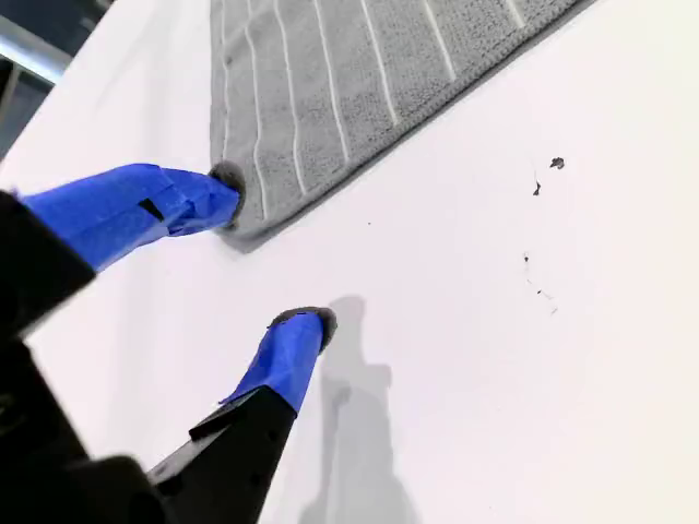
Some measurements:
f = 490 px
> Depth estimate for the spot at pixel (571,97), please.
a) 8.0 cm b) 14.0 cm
b
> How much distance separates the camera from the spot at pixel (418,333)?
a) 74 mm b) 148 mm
b
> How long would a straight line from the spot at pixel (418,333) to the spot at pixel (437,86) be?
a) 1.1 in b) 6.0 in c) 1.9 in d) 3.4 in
d
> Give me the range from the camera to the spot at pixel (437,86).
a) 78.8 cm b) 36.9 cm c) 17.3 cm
c
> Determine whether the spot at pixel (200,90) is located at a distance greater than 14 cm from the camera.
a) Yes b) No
a
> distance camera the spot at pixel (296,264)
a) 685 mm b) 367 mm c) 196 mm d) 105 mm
c
